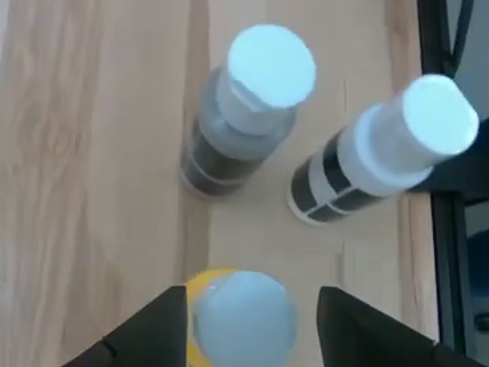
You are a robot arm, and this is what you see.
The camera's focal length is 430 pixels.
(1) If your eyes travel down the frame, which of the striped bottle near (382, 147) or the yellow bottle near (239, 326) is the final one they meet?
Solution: The yellow bottle
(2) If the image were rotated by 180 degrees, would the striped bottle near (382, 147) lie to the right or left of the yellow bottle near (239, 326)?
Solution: Left
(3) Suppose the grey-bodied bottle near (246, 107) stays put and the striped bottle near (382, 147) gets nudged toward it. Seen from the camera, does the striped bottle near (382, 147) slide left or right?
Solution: Left
